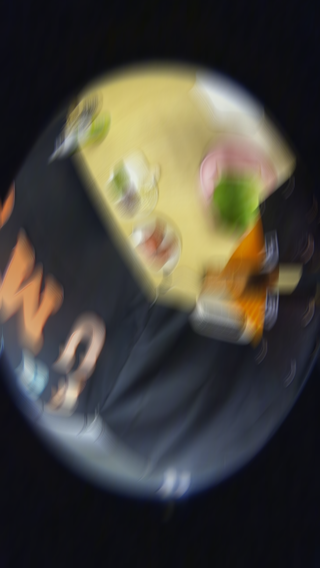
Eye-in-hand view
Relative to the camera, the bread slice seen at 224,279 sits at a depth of 12 cm.
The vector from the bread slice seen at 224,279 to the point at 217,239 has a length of 28 cm.
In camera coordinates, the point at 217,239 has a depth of 36 cm.
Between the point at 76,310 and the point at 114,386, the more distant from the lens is the point at 114,386.
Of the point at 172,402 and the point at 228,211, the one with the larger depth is the point at 172,402.
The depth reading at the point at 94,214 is 52 cm.
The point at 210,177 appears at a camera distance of 22 cm.
